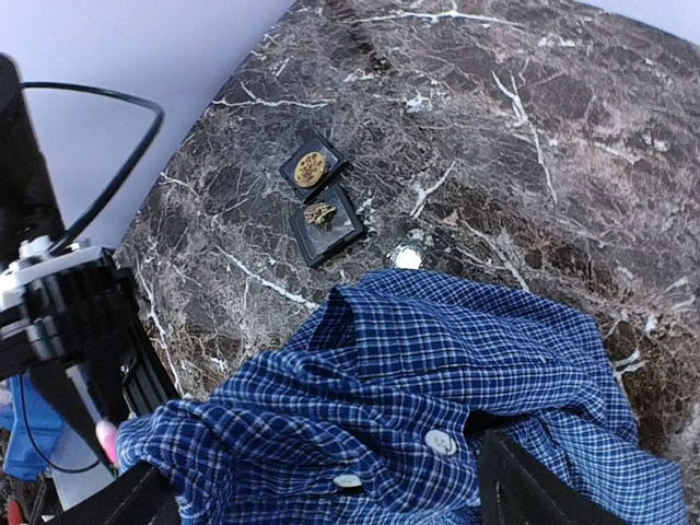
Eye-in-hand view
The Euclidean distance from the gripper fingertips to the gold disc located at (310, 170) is 35.9 centimetres.
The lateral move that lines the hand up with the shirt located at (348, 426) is 0.3 centimetres to the right.
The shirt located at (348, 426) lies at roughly 13.0 centimetres from the camera.
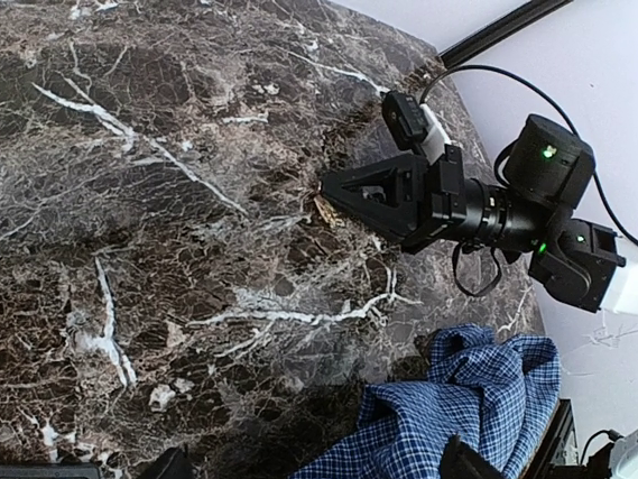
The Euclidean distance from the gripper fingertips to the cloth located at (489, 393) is 23.4 centimetres.
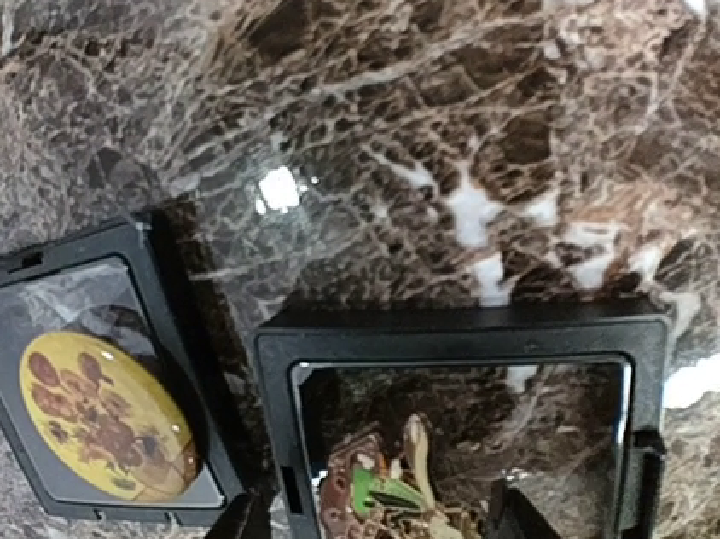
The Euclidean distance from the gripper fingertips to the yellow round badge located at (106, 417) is 5.5 centimetres.
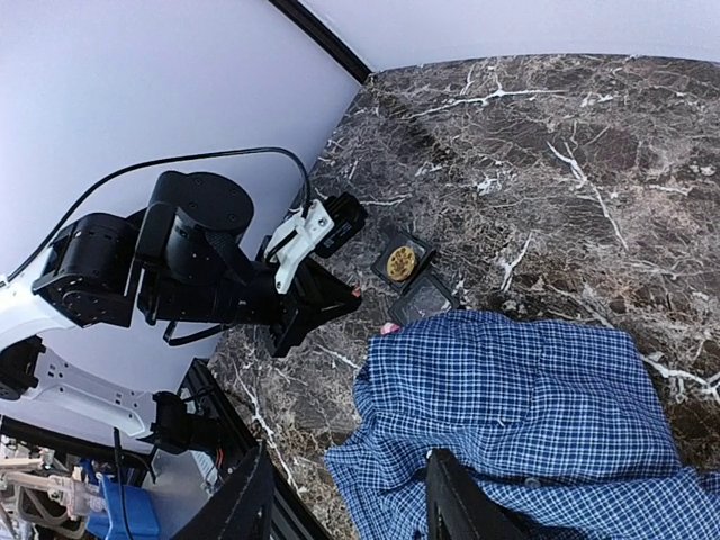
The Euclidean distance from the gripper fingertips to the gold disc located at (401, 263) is 38.4 centimetres.
